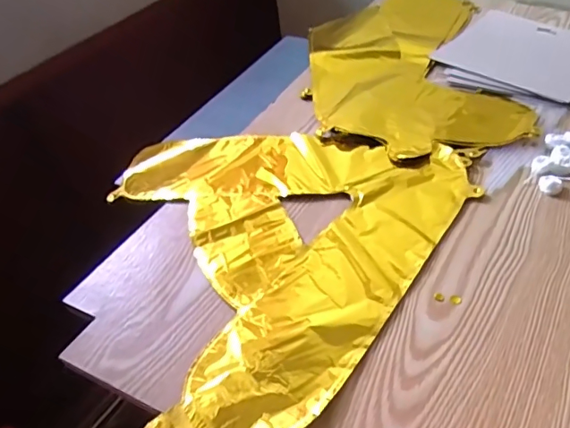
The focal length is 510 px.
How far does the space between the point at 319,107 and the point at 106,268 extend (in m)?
0.32

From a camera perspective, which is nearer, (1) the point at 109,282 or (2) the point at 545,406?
(2) the point at 545,406

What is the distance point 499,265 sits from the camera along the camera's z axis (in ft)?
1.41

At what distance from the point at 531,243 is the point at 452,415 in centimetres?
19.3

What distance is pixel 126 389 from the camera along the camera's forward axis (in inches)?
15.13

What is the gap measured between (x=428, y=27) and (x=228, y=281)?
55.7 cm

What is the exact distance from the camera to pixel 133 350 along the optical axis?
0.41 m

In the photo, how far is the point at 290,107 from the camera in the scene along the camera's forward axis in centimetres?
67.0

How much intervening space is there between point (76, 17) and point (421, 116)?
789 mm

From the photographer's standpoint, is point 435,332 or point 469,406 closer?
point 469,406

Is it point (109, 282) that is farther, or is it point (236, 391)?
point (109, 282)

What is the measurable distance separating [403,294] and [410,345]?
51 millimetres

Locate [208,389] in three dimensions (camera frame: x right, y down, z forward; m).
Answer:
(-0.055, 0.126, 0.363)

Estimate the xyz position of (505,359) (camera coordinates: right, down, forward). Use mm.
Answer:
(166, 110, 363)

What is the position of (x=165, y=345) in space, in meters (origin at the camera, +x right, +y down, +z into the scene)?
(-0.096, 0.106, 0.413)

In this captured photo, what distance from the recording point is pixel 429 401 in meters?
0.34

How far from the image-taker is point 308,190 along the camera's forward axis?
539 millimetres

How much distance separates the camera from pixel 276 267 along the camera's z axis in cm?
45.6

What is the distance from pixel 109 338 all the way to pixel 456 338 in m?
0.28

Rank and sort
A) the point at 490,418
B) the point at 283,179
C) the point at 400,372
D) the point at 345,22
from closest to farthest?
the point at 490,418 → the point at 400,372 → the point at 283,179 → the point at 345,22

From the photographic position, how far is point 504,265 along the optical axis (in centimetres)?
43.0

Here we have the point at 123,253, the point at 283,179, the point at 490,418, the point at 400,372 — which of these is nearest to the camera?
the point at 490,418

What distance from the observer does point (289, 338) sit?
1.292 ft
